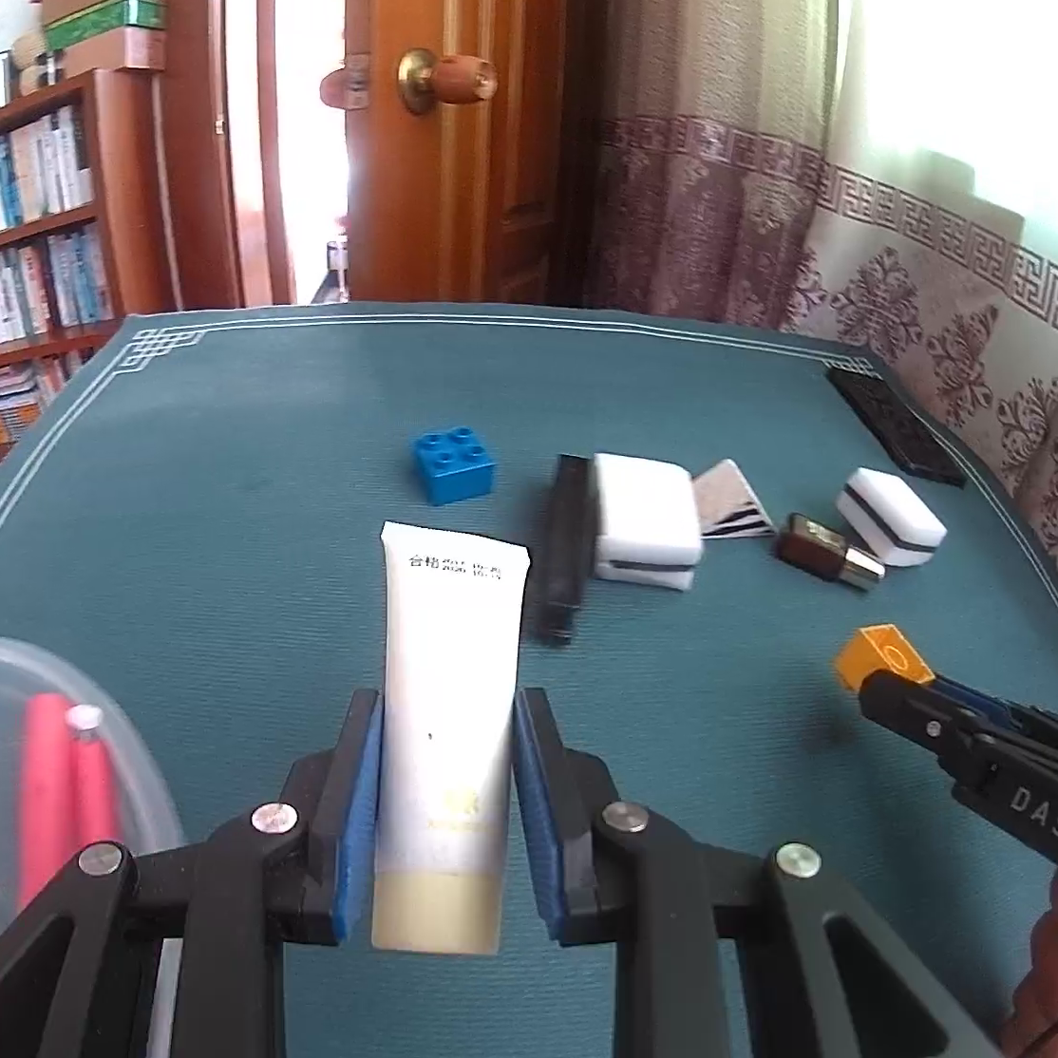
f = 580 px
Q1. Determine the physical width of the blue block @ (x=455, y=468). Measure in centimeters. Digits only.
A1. 3.5

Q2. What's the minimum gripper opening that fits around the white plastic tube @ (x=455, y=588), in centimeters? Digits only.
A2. 2.4

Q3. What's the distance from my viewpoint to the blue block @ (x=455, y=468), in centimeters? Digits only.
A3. 27.1

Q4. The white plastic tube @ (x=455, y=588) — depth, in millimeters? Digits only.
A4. 127

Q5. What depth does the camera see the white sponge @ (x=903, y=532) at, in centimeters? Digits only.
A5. 22.6

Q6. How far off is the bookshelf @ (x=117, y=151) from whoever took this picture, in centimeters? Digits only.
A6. 70.7

